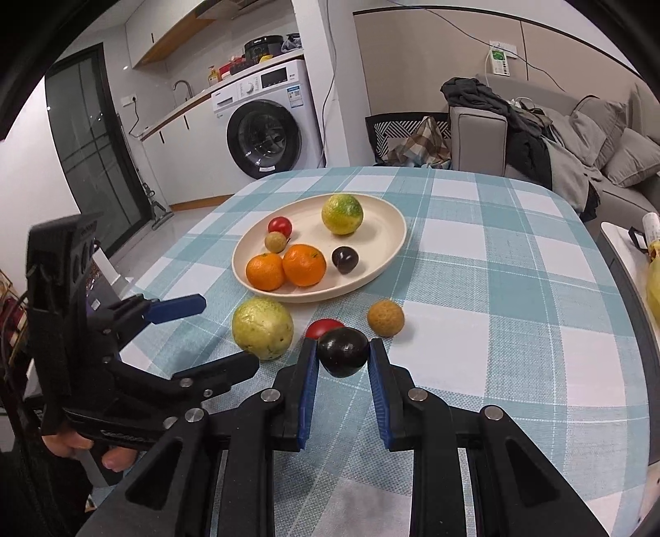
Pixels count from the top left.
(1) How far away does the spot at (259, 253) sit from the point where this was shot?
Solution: 11.9 inches.
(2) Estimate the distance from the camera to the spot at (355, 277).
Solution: 9.5 inches.
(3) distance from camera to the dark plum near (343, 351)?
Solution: 4.3 inches.
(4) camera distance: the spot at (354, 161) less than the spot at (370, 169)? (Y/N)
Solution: N.
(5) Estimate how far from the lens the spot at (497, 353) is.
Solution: 6.3 inches.
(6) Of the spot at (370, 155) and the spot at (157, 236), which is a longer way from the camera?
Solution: The spot at (157, 236).
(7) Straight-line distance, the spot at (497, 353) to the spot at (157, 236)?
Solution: 94.3 inches.
